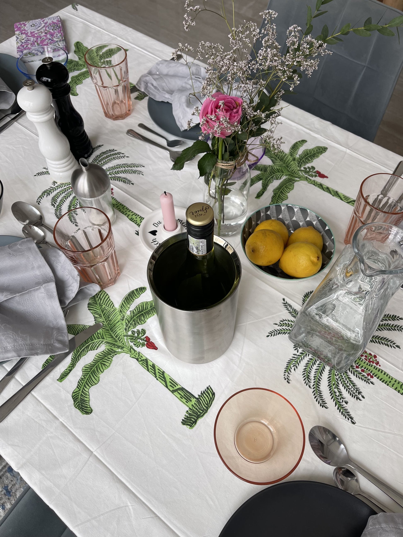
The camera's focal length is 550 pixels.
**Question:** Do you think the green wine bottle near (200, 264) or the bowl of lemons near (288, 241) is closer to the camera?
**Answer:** Checking the green wine bottle near (200, 264) against the bowl of lemons near (288, 241), the one with less depth is the green wine bottle.

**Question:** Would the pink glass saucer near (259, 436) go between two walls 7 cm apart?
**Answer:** no

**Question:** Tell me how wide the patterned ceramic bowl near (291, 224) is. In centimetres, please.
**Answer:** The width of the patterned ceramic bowl near (291, 224) is 14.5 cm.

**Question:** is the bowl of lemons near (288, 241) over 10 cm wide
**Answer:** yes

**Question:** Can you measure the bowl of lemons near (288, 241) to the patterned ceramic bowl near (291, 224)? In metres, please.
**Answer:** Taking depth into account, the bowl of lemons near (288, 241) and the patterned ceramic bowl near (291, 224) are 0.044 m apart.

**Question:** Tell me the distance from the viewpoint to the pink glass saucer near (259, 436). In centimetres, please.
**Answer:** The depth of the pink glass saucer near (259, 436) is 71.9 cm.

